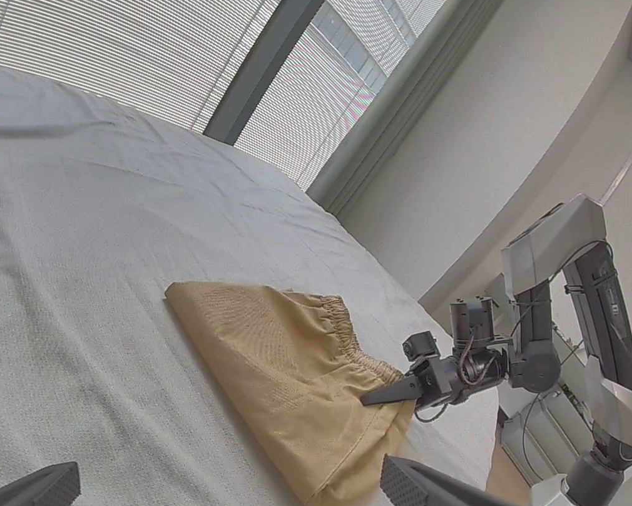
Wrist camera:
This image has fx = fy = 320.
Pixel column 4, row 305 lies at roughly 17.3 centimetres from the camera.
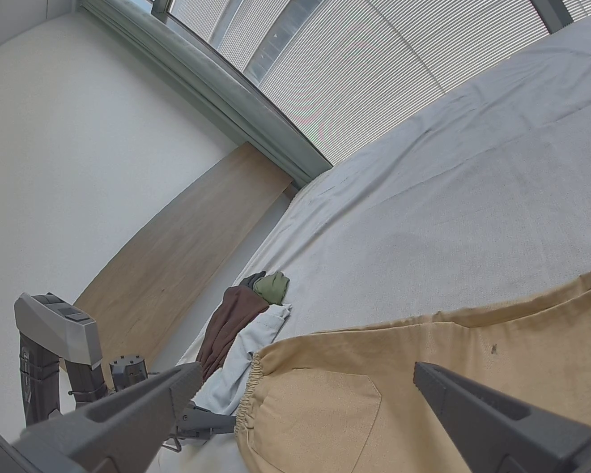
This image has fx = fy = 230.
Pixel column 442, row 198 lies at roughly 34.3 centimetres from the camera.
